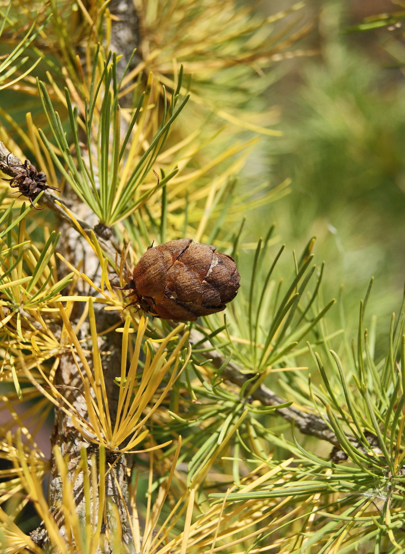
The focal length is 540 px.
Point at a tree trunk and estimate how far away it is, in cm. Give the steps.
Location: (109, 345)
Opposite edges: (101, 550), (116, 0)
Size in the image = sqrt((116 - 101)^2 + (550 - 0)^2) = 550 px
Physical size ≈ 13.8 cm
Depth = focal length * physical size / size in the image = 540 * 13.8 / 550 = 13.5 cm
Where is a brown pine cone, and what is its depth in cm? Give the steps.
Location: (184, 281)
Opposite edges: (124, 287), (239, 278)
Size in the image = sqrt((239 - 124)^2 + (287 - 278)^2) = 115 px
Physical size ≈ 2.5 cm
Depth = focal length * physical size / size in the image = 540 * 2.5 / 115 = 11.7 cm
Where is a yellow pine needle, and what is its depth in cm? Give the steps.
Location: (99, 374)
Opposite edges: (90, 301), (109, 440)
Size in the image = sqrt((109 - 90)^2 + (440 - 301)^2) = 140 px
Physical size ≈ 2.9 cm
Depth = focal length * physical size / size in the image = 540 * 2.9 / 140 = 11.2 cm
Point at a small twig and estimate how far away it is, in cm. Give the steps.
Location: (268, 395)
Opposite edges: (189, 338), (339, 445)
Size in the image = sqrt((339 - 189)^2 + (445 - 338)^2) = 184 px
Physical size ≈ 5.0 cm
Depth = focal length * physical size / size in the image = 540 * 5.0 / 184 = 14.7 cm
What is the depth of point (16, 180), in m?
0.113
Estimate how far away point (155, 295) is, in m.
0.116
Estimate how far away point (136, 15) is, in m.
0.175
